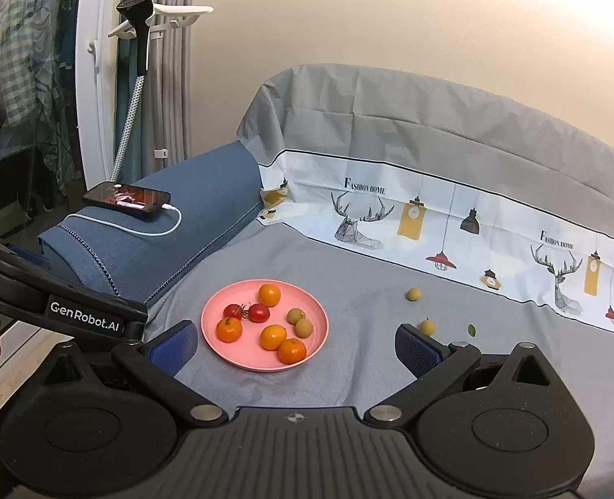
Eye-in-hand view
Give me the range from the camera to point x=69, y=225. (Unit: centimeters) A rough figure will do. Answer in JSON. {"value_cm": 37}
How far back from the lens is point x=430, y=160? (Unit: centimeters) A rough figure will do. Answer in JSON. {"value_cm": 75}
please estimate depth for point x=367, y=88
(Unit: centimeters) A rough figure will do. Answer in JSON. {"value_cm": 75}
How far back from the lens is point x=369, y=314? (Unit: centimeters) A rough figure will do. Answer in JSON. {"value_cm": 54}
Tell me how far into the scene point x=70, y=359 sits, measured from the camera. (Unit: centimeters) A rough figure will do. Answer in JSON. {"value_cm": 7}
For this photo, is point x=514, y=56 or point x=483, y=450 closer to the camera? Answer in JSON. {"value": "point x=483, y=450"}
